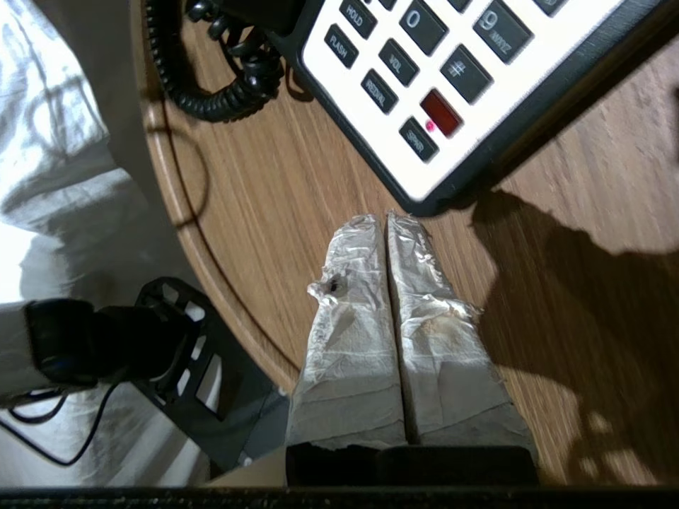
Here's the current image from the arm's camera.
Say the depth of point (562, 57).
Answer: 116 mm
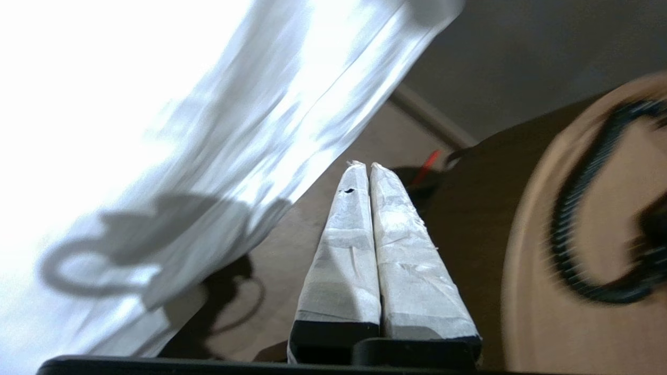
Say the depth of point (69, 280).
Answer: 151 mm
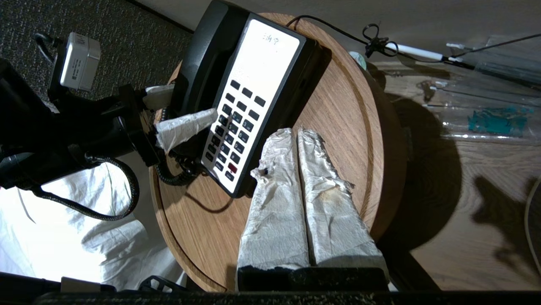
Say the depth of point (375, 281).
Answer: 66 mm
